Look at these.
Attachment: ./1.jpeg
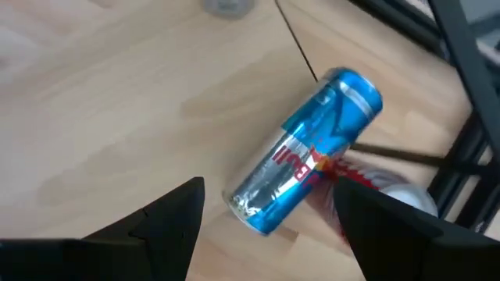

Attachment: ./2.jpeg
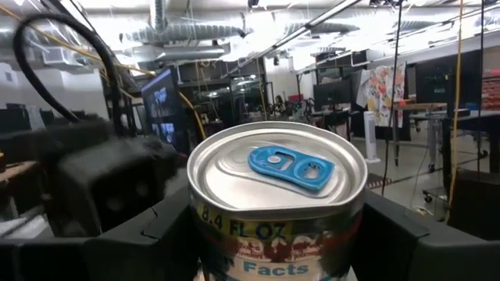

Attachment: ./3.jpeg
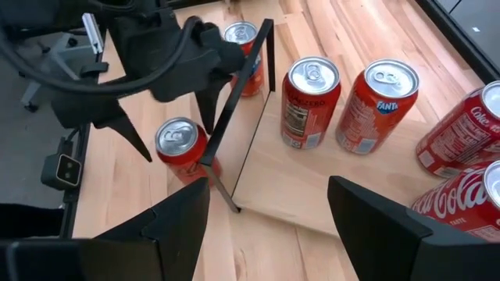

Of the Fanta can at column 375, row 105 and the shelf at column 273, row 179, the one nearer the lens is the Fanta can.
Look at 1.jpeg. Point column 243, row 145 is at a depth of 0.23 meters.
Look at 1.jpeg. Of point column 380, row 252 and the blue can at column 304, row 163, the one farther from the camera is the blue can at column 304, row 163.
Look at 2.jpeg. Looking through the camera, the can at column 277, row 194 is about 0.07 meters away.
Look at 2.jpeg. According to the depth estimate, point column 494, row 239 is 1.78 meters from the camera.
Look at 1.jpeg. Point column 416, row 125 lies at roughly 0.29 meters from the camera.
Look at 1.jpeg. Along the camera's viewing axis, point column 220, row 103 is 0.23 meters out.
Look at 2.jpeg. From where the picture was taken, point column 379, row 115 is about 4.37 meters away.
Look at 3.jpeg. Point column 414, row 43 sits 0.51 meters from the camera.
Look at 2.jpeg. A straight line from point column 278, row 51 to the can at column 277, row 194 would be 5.88 meters long.
